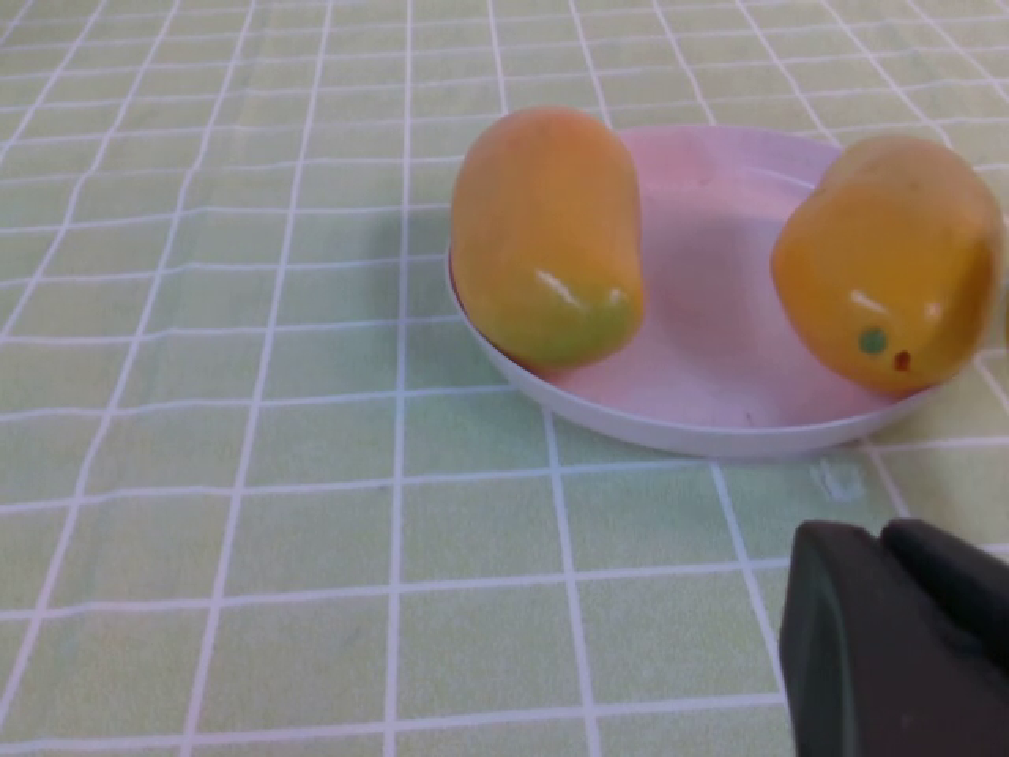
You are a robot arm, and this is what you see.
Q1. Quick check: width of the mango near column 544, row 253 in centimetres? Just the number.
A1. 6.4

